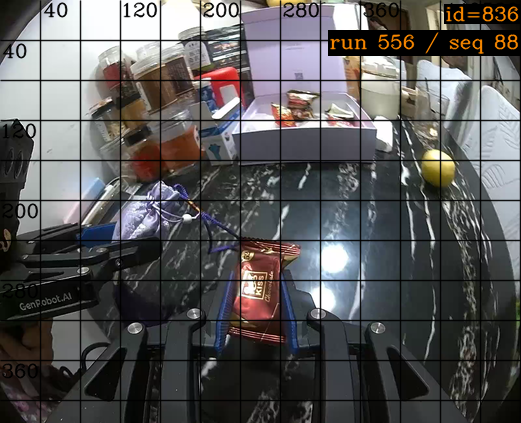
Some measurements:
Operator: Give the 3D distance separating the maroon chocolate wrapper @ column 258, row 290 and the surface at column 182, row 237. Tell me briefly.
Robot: Just about 16.3 cm.
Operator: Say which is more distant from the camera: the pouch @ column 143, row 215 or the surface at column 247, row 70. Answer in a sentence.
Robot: The surface at column 247, row 70 sits farther back.
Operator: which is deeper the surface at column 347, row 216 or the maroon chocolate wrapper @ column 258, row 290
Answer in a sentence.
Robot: The surface at column 347, row 216 is farther.
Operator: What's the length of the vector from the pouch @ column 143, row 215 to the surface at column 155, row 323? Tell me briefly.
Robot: 11.7 cm or so.
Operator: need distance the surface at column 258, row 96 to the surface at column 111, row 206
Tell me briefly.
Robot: Estimated: 40.6 cm.
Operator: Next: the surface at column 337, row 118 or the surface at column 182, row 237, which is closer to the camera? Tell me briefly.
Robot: The surface at column 182, row 237, it seems.
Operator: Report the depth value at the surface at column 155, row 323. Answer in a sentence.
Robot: The depth is 16.9 cm.
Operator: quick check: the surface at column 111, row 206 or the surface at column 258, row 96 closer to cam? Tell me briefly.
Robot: The surface at column 111, row 206.
